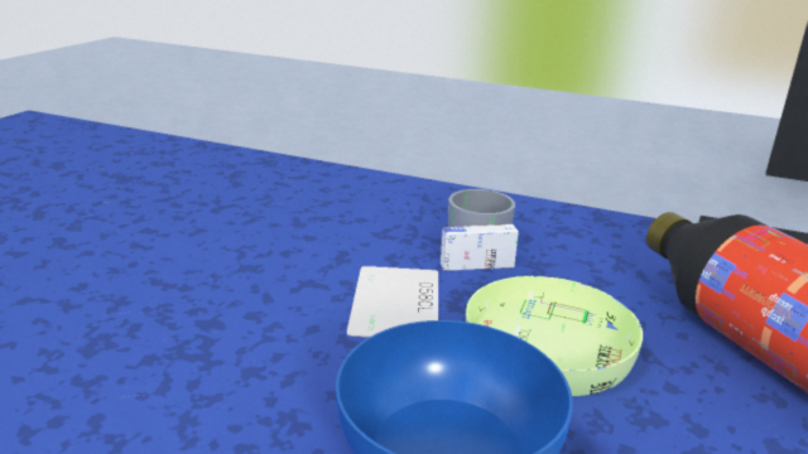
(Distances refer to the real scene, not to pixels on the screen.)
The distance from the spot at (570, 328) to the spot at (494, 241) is 0.089 m.
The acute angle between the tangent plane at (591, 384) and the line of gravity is 10°.
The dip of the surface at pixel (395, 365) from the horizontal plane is 66°.
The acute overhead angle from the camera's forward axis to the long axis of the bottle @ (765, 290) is 24°.
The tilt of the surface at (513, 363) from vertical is 14°.
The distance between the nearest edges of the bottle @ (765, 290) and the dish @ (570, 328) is 0.038 m.
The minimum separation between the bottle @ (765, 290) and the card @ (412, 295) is 0.144 m.
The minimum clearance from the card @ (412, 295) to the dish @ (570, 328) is 0.017 m.
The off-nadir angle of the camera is 65°.
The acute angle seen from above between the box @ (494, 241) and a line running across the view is 10°.
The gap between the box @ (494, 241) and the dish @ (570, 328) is 0.045 m.
